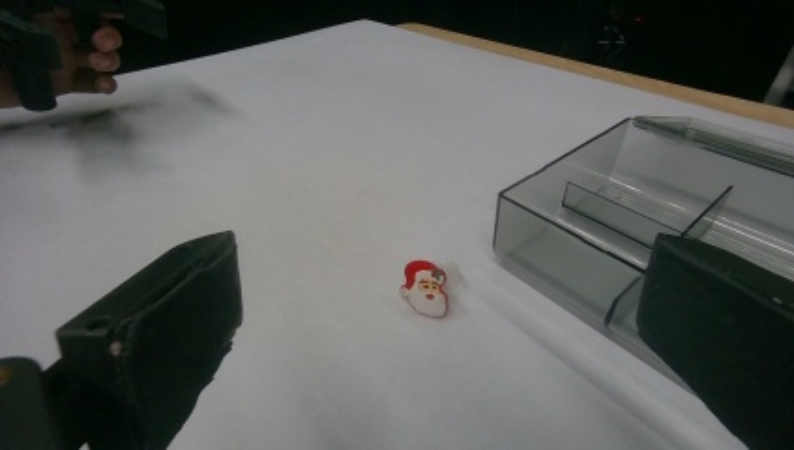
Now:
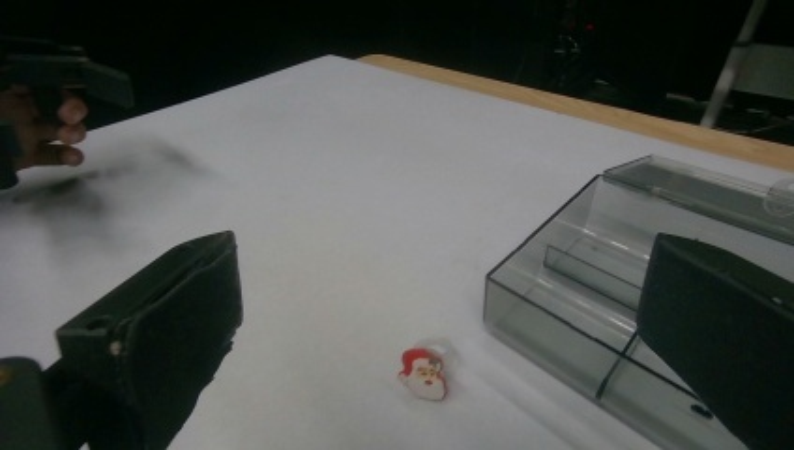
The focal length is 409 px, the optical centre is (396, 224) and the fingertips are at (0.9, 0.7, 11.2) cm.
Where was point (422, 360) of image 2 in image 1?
[425, 272]
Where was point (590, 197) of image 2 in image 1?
[619, 141]
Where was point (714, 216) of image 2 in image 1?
[752, 162]
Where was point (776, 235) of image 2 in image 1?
out of view
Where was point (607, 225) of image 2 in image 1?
[634, 177]
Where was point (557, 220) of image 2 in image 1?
[581, 159]
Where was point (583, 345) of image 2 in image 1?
[596, 271]
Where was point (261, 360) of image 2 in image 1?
[265, 271]
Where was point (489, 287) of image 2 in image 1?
[501, 205]
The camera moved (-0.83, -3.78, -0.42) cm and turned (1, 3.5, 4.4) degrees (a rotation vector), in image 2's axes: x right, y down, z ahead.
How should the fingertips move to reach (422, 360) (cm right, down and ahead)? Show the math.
In image 1: (425, 272)
Lens distortion: small
With the camera's turn undone = (425, 272) rotated by (-1, -3.5, -4.4) degrees = (404, 278)
Parallax in y = 278 - 360 = -82 px
Pixels from centre = 278 - 224 = 54 px
Depth = (focal length · move down - pixels from centre · move ahead) / parallax = (409 · (-3.78) - 54 · (-0.42)) / (-82) = (-1546.02 - (-22.68)) / (-82) = -1523.34 / (-82) = 18.6 cm
Right of the camera = (x - centre x) · depth / focal length = (422 - 396) · 18.6 / 409 = 1.2 cm
Down from the camera = (y - centre y) · depth / focal length = (360 - 224) · 18.6 / 409 = 6.2 cm
Offset = (right, down, depth) - fingertips = (1.2, 6.2, 18.6) - (0.9, 0.7, 11.2) = (0.3, 5.5, 7.4) cm
Would the fingertips close on that exact spot? no
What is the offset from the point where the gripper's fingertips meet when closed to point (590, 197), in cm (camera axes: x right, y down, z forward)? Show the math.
In image 1: (619, 141)
Lens distortion: small
With the camera's turn undone = (619, 141) rotated by (-1, -3.5, -4.4) degrees = (580, 135)
Parallax in y = 135 - 197 = -62 px
Pixels from centre = 135 - 224 = -89 px
Depth = (focal length · move down - pixels from centre · move ahead) / parallax = (409 · (-3.78) - (-89) · (-0.42)) / (-62) = (-1546.02 - 37.38) / (-62) = -1583.4 / (-62) = 25.5 cm
Right of the camera ≈ 12.3 cm
Down from the camera ≈ -1.7 cm
Offset = (right, down, depth) - fingertips = (12.3, -1.7, 25.5) - (0.9, 0.7, 11.2) = (11.4, -2.4, 14.3) cm
Would the fingertips close on that exact spot? no
